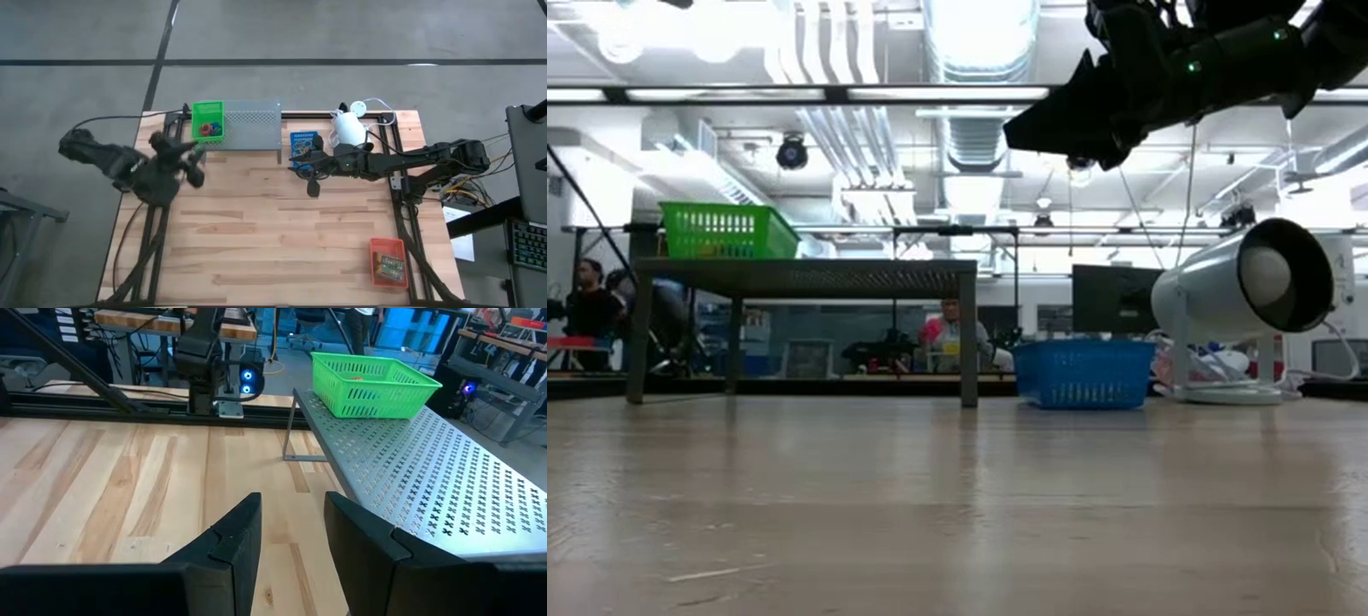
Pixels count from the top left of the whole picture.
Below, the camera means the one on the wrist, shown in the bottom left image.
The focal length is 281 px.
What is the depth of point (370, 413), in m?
0.375
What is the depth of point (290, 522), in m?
0.389
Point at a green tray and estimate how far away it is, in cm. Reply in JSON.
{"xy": [374, 383], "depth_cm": 34.3}
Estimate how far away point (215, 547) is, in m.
0.064
